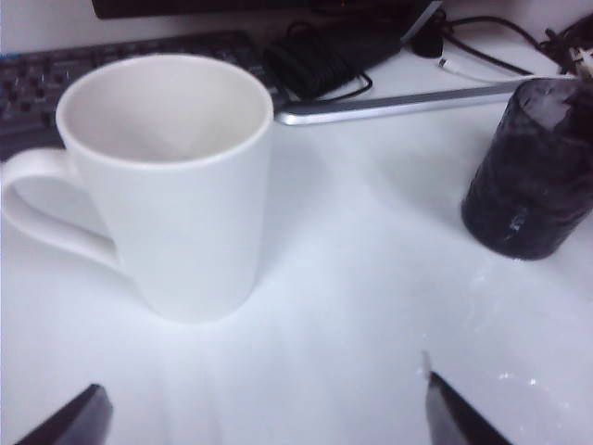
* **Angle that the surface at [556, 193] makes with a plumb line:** 7 deg
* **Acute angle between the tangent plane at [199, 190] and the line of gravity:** 1 deg
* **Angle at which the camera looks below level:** 48 deg
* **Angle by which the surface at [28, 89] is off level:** 2 deg
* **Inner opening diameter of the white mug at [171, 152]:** 3.1 inches
